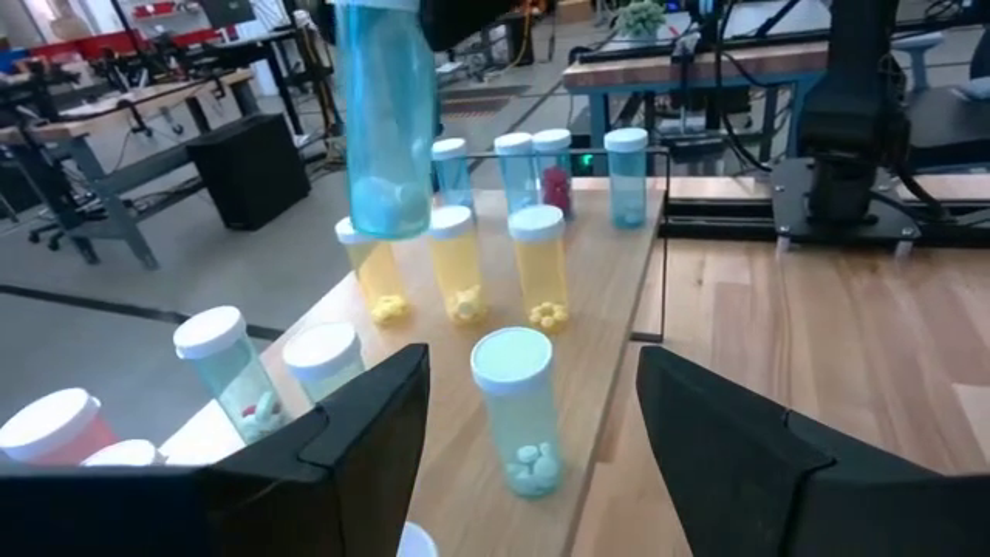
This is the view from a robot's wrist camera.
Where's the white cap at <211, 331> relative to the claw, left or right?
Answer:
Left
Could you work out how far sideways the hand needs to shift to line up with the bottle at <514, 353>, in millimeters?
Answer:
Left: 5 millimeters
Along the approach axis only, how far from the fingertips to the bottle at <514, 353>, in millimeters?
Answer:
44 millimeters
